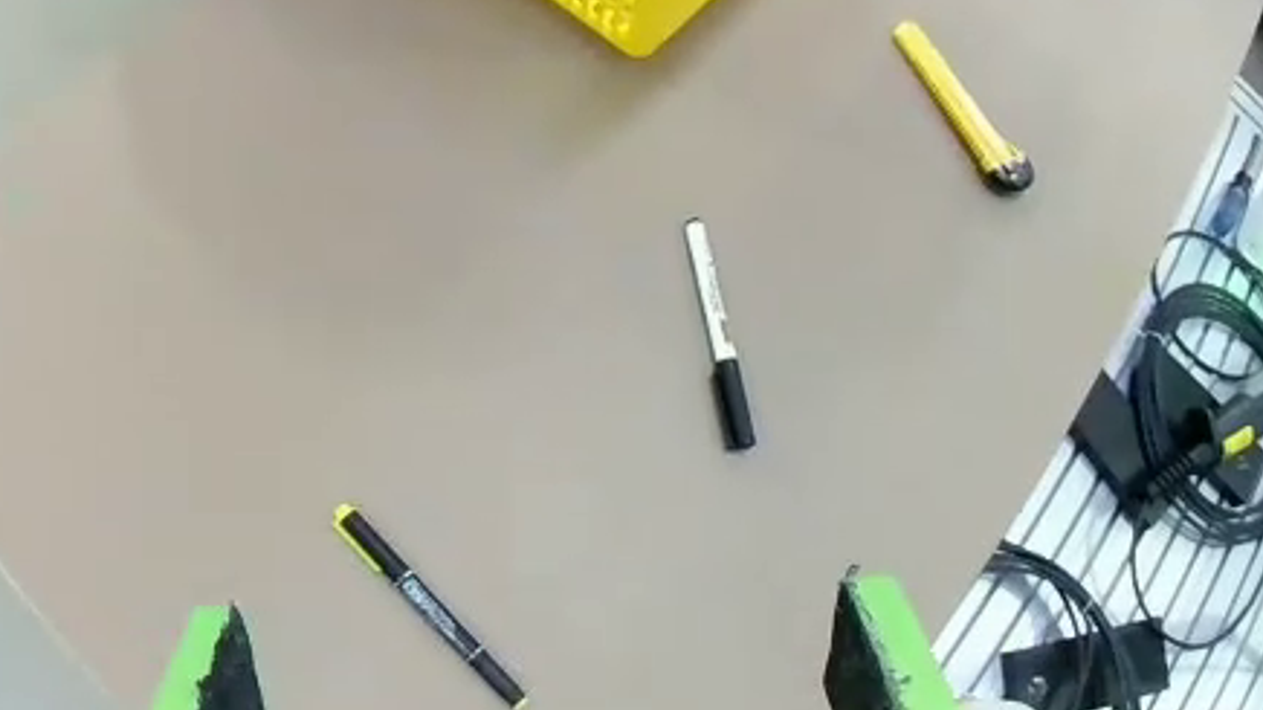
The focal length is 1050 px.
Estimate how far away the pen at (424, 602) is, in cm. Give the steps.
Actual span ≈ 13.1 cm
Edge pixels: (340, 512), (520, 705)
Apparent span = √((520 − 340)² + (705 − 512)²) = 264 px
Depth = focal length × actual span ÷ apparent span = 1050 × 13.1 ÷ 264 = 52.1 cm
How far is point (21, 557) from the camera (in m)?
0.49
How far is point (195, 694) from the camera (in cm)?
12.4
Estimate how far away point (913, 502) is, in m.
0.55
